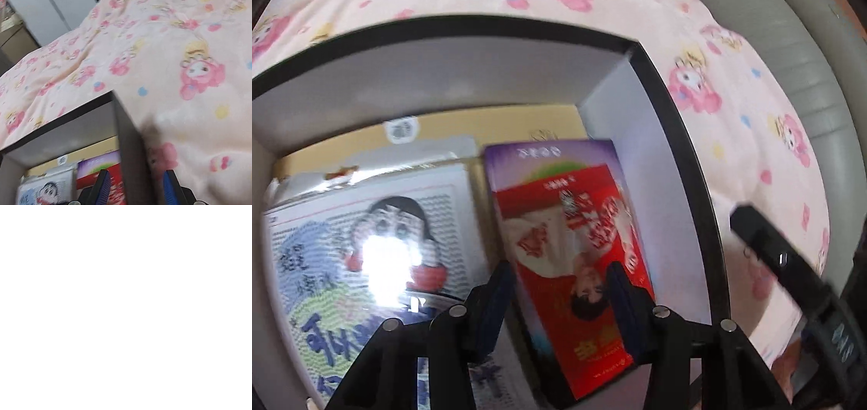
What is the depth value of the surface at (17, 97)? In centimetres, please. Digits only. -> 55.7
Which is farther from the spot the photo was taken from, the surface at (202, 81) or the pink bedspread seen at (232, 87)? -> surface at (202, 81)
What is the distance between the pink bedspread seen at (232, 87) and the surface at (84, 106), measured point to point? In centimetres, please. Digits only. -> 20.1
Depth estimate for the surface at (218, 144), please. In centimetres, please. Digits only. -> 16.3
